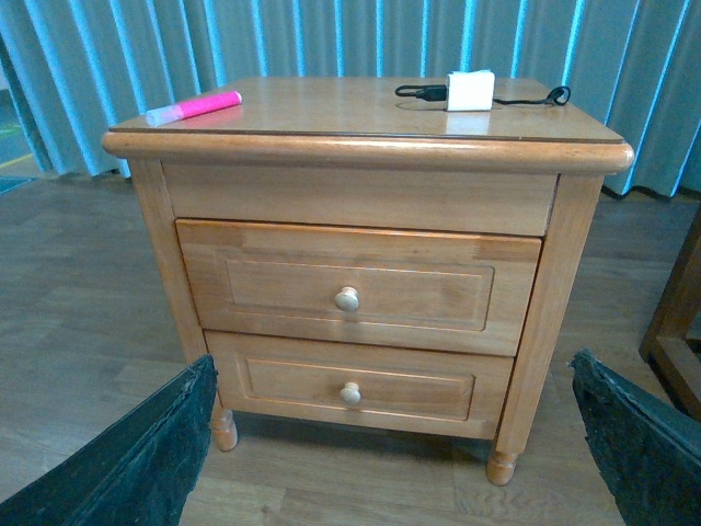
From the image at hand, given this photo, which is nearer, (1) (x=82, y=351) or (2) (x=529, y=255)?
(2) (x=529, y=255)

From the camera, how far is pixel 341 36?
152.4 cm

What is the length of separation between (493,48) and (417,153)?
1340 mm

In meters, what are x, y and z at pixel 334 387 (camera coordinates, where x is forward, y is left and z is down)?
(0.560, 0.021, 0.153)

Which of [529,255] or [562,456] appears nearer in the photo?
[529,255]

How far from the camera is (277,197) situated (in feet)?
1.400

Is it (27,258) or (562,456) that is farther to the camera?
(27,258)

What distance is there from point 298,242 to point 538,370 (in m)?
0.304

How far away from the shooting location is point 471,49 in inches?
58.43

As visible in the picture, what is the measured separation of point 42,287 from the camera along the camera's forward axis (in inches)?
44.54

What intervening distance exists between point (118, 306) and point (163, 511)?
1104 millimetres

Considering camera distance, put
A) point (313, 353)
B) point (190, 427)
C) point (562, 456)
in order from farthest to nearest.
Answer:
point (562, 456), point (313, 353), point (190, 427)

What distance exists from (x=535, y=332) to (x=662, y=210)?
1.358m

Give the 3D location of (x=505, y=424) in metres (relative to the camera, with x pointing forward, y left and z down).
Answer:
(0.545, -0.194, 0.196)

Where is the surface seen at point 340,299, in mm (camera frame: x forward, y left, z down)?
(454, 12, 32)

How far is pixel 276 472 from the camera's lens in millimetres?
654

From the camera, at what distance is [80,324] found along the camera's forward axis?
988mm

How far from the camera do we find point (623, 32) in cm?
136.6

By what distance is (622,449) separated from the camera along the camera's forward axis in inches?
3.21

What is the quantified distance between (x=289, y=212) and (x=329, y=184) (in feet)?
0.171

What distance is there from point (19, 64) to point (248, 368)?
1.884 metres

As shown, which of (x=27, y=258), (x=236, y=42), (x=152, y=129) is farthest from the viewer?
(x=236, y=42)

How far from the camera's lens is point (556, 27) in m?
1.399
